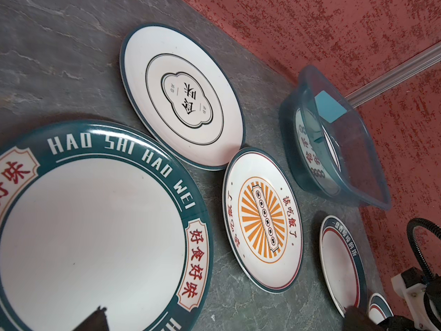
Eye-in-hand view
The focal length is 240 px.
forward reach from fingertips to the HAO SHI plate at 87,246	3.1 in
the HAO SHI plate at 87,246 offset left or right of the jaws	Left by 3.9 in
